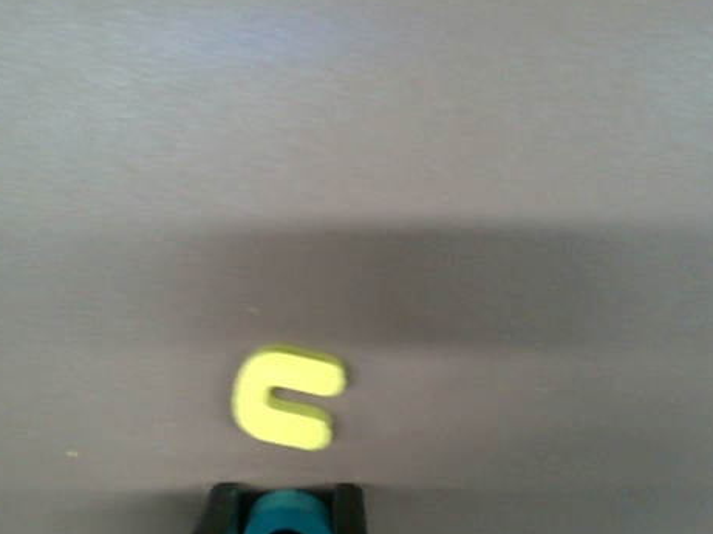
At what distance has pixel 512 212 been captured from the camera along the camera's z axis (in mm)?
146

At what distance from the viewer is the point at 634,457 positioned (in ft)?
0.517

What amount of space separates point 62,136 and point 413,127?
0.268 feet

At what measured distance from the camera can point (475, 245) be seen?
0.482ft

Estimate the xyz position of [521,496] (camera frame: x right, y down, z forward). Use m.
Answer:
(0.044, 0.061, 0.157)

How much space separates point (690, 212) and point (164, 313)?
0.428ft

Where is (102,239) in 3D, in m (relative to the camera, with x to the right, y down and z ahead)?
(-0.061, -0.007, 0.141)

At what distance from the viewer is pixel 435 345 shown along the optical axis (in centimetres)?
15.0

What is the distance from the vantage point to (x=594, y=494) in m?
0.158

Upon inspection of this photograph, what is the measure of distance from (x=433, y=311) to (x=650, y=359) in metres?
0.057

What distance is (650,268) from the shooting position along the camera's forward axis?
15.0 centimetres

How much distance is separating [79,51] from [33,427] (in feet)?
0.305

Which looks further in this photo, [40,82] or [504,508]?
[504,508]

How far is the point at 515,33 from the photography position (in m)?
0.141

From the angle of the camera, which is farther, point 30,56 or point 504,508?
point 504,508

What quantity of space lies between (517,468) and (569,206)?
68 mm

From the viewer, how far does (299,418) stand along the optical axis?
0.143m

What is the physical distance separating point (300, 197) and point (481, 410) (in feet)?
0.232

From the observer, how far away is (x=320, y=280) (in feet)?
0.479

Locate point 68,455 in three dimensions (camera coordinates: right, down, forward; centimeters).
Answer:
(-7.5, 4.9, 14.9)
